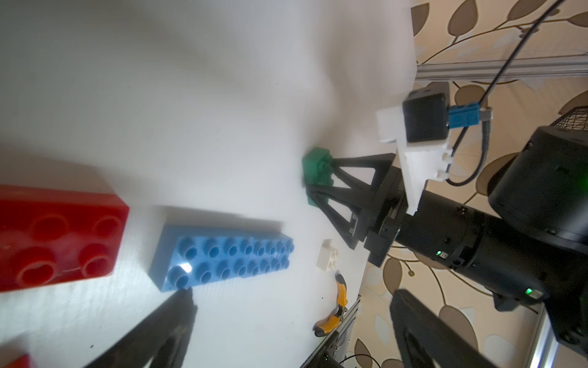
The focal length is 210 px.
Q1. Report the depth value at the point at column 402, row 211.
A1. 17.3 centimeters

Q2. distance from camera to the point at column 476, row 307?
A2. 54.6 centimeters

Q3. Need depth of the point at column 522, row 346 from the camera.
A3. 49.5 centimeters

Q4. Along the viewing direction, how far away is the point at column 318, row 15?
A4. 19.9 centimeters

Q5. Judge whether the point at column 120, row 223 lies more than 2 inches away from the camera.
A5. yes

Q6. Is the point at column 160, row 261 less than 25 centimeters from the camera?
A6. yes

